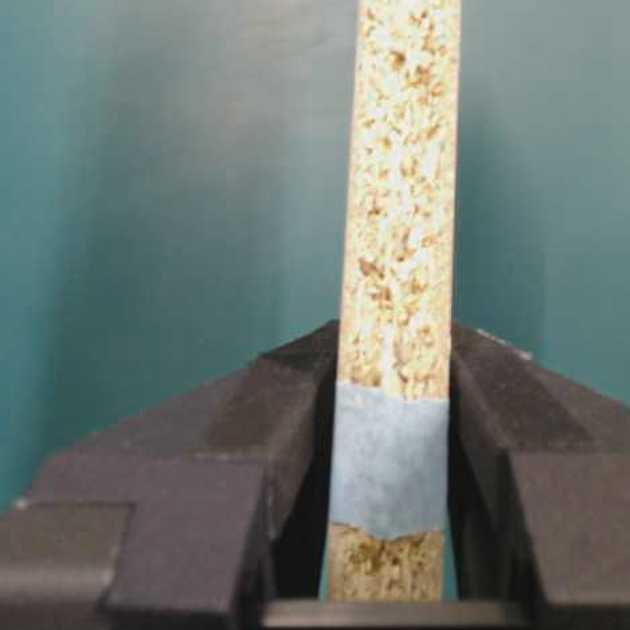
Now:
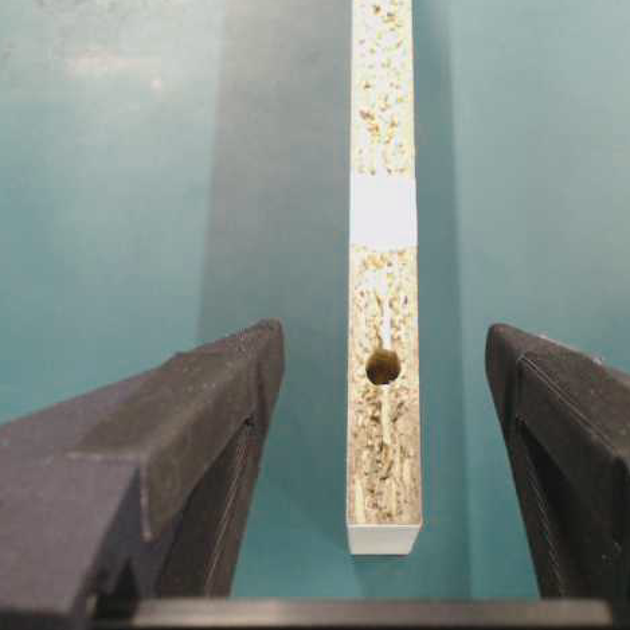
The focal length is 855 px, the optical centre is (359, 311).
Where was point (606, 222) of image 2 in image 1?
out of view
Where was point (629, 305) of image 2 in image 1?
out of view
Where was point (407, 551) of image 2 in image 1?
out of view
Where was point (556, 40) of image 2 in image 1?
out of view
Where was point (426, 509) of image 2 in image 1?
out of view
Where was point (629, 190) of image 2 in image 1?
out of view
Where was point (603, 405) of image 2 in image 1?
on the gripper
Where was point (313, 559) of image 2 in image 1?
out of view
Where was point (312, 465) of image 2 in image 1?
out of view
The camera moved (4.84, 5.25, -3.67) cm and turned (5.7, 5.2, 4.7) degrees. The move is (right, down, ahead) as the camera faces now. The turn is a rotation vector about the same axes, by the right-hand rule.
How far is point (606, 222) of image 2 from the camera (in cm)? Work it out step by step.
In image 1: out of view, so can't triangulate
Depth by eye ≈ 23.9 cm
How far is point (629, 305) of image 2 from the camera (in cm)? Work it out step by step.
In image 1: out of view, so can't triangulate
Depth by eye ≈ 22.9 cm
